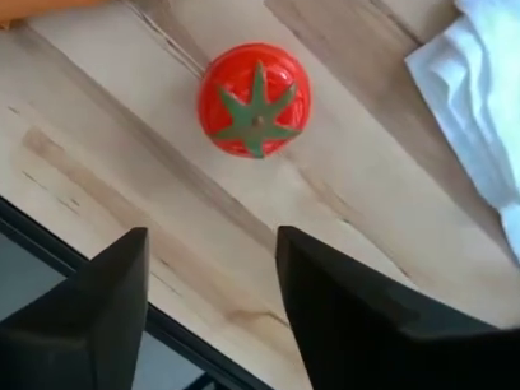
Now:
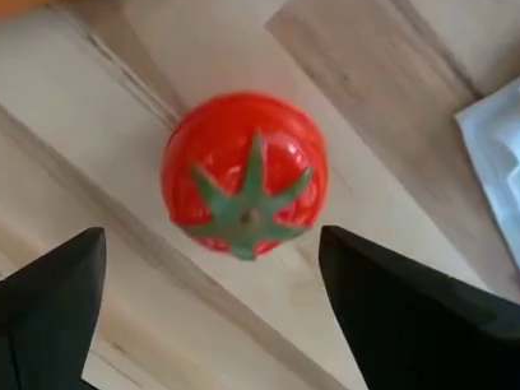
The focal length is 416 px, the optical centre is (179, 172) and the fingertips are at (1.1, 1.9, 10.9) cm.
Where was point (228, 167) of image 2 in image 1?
[241, 87]
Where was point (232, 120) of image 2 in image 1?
[243, 58]
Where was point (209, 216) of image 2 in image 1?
[230, 120]
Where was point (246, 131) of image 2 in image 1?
[252, 65]
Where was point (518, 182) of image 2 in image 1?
[455, 106]
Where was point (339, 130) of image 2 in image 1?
[322, 75]
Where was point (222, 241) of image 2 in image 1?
[240, 142]
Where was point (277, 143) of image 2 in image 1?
[273, 71]
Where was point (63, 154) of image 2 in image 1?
[123, 102]
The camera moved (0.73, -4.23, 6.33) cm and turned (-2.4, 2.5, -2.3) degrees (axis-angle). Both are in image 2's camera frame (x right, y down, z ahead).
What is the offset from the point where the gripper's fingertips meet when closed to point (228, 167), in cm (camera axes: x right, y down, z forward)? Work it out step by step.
Same point in image 1: (241, 87)
Lens distortion: small
Corrected for the turn = (241, 87) rotated by (2.4, -2.5, 2.3) degrees = (227, 71)
Parallax in y = 71 − 167 = -96 px
Pixels from centre = 71 − 172 = -101 px
Depth = (focal length × move down − pixels from centre × move ahead) / parallax = (416 × (-4.23) − (-101) × 6.33) / (-96) = (-1759.68 − (-639.33)) / (-96) = -1120.35 / (-96) = 11.7 cm
Right of the camera = (x − centre x) × depth / focal length = (228 − 179) × 11.7 / 416 = 1.4 cm
Down from the camera = (y − centre y) × depth / focal length = (167 − 172) × 11.7 / 416 = -0.1 cm
Offset = (right, down, depth) − fingertips = (1.4, -0.1, 11.7) − (1.1, 1.9, 10.9) = (0.3, -2.0, 0.8) cm
Between the fingers? maybe
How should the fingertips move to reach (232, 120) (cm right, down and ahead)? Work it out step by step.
Same point in image 1: (243, 58)
Lens distortion: small
Corrected for the turn = (243, 58) rotated by (2.4, -2.5, 2.3) degrees = (230, 42)
Parallax in y = 42 − 120 = -78 px
Pixels from centre = 42 − 172 = -130 px
Depth = (focal length × move down − pixels from centre × move ahead) / parallax = (416 × (-4.23) − (-130) × 6.33) / (-78) = (-1759.68 − (-822.9)) / (-78) = -936.78 / (-78) = 12.0 cm
Right of the camera = (x − centre x) × depth / focal length = (232 − 179) × 12.0 / 416 = 1.5 cm
Down from the camera = (y − centre y) × depth / focal length = (120 − 172) × 12.0 / 416 = -1.5 cm
Offset = (right, down, depth) − fingertips = (1.5, -1.5, 12.0) − (1.1, 1.9, 10.9) = (0.4, -3.4, 1.1) cm
Between the fingers? no
